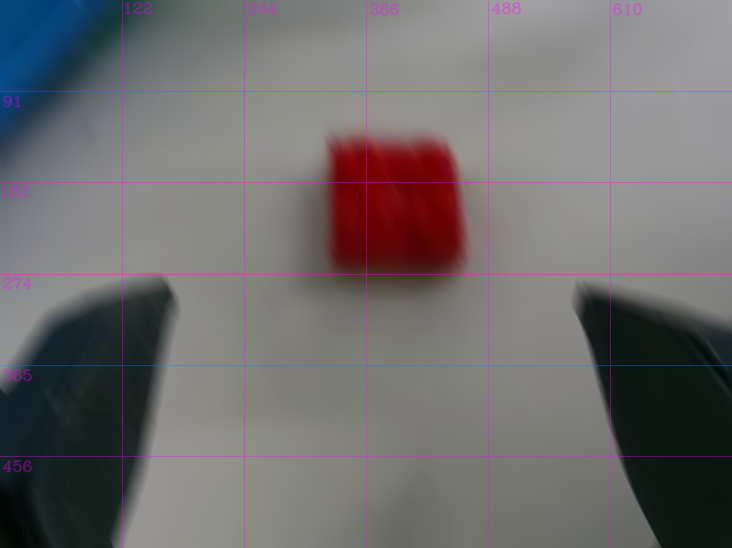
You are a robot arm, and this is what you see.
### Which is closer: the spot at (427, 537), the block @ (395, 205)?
Comparing the spot at (427, 537) with the block @ (395, 205), the nearer to the camera is the spot at (427, 537).

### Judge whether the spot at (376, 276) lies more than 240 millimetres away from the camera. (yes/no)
No.

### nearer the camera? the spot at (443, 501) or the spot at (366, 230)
Of the spot at (443, 501) and the spot at (366, 230), the camera is closer to the spot at (443, 501).

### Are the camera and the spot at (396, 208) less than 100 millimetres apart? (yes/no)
No.

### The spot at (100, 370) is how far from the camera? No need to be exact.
From the lens, the spot at (100, 370) is about 68 millimetres away.

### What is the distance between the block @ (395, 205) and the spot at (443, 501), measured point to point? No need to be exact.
The vector from the block @ (395, 205) to the spot at (443, 501) has a length of 67 millimetres.

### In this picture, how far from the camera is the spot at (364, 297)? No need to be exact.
The spot at (364, 297) sits 147 millimetres from the camera.

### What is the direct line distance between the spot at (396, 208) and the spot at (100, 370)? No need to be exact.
The Euclidean distance from the spot at (396, 208) to the spot at (100, 370) measures 90 millimetres.

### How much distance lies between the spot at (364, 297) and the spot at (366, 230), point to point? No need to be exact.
distance from the spot at (364, 297) to the spot at (366, 230) is roughly 17 millimetres

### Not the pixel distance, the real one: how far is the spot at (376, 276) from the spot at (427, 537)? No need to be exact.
The straight-line distance between the spot at (376, 276) and the spot at (427, 537) is 61 millimetres.

